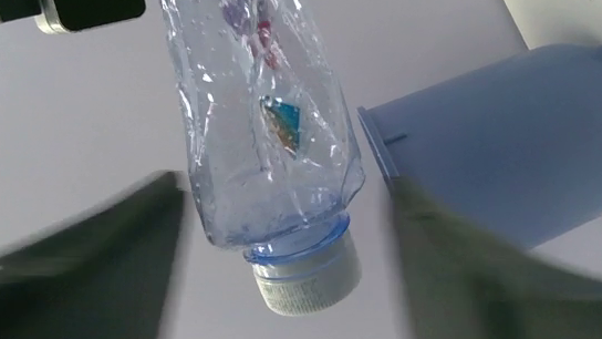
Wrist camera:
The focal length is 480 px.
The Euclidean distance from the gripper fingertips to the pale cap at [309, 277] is 3 cm.
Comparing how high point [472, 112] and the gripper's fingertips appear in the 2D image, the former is higher.
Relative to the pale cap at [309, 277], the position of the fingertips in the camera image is higher.
